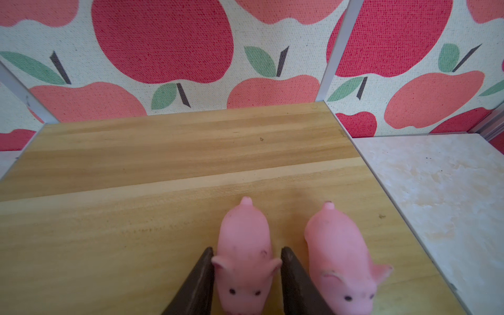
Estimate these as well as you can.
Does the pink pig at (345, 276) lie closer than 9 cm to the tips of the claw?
yep
